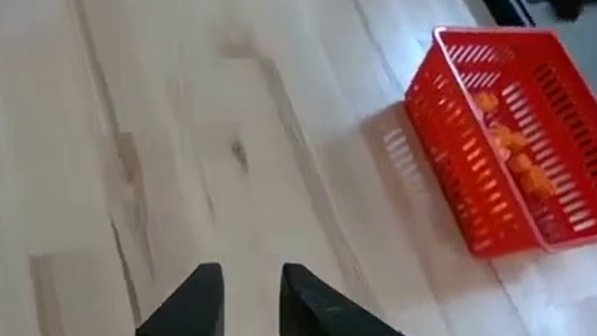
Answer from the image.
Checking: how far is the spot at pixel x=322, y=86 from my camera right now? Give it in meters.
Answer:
0.38 m
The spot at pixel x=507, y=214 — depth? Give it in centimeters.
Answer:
33 cm
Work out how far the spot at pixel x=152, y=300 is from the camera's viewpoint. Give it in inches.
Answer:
10 in
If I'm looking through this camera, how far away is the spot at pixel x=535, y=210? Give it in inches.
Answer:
16 in
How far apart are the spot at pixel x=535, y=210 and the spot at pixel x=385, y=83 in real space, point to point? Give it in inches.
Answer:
5 in
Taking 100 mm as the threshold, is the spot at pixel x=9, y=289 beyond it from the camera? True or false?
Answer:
true
